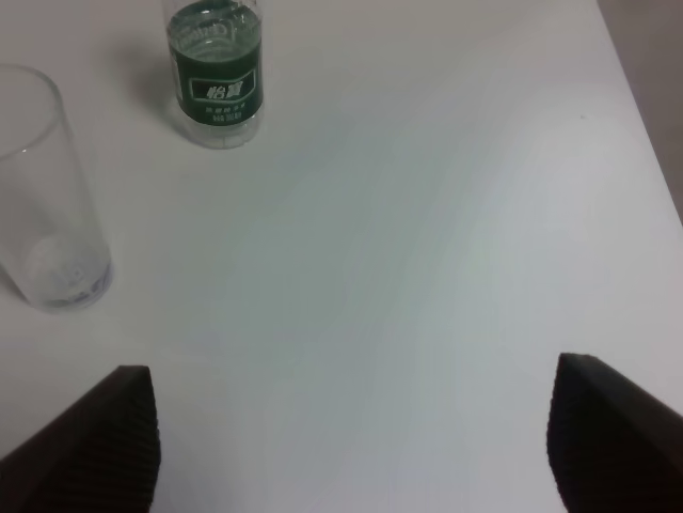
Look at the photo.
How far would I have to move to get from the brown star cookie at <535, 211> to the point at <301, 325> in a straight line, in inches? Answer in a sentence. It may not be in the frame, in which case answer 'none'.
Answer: none
